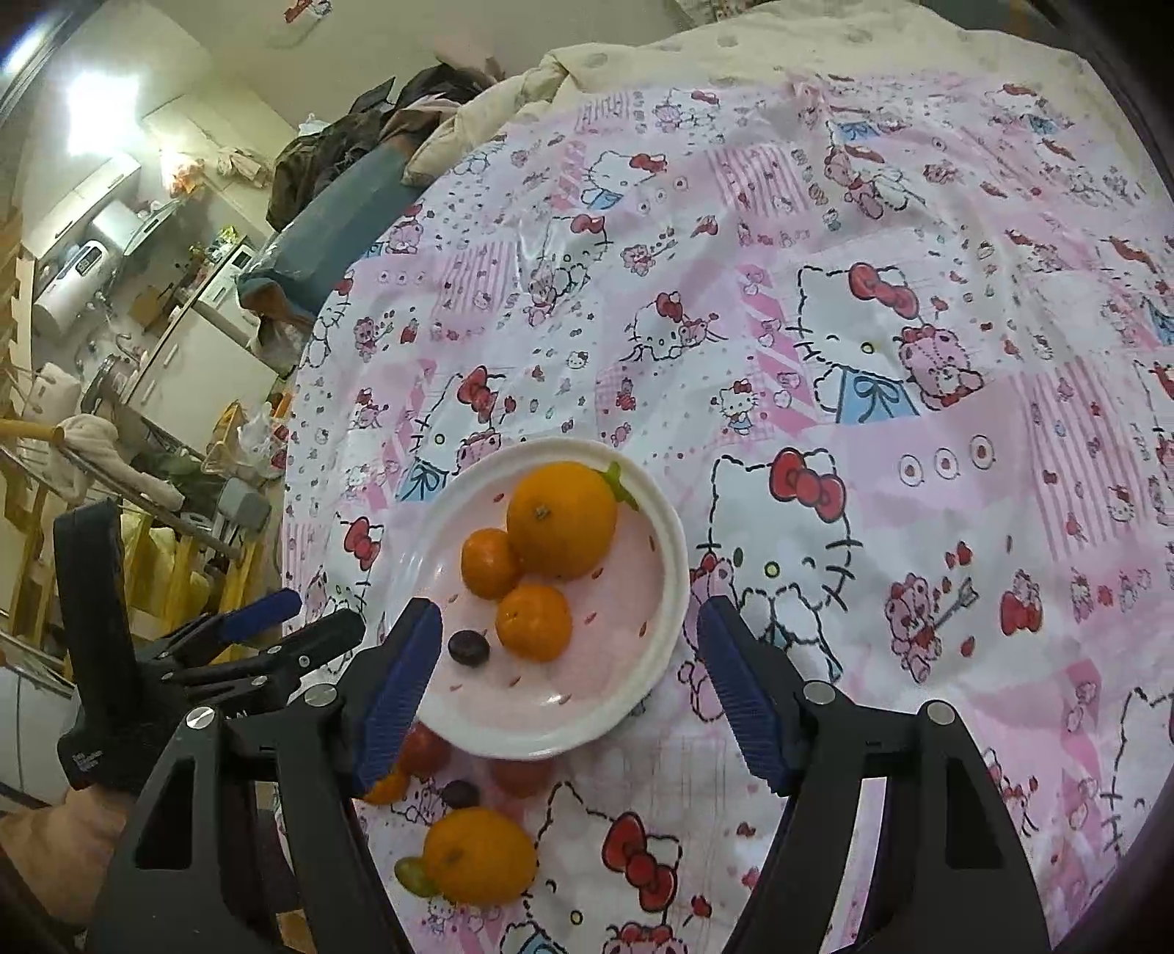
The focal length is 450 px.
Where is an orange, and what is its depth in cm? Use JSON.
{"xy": [560, 514], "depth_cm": 23.5}
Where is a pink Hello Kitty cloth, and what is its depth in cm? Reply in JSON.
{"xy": [874, 323], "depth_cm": 22.3}
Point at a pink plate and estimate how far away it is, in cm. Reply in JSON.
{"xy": [511, 707], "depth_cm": 23.9}
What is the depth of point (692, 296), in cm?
30.4
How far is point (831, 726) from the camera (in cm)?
6.2
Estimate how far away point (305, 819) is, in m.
0.043
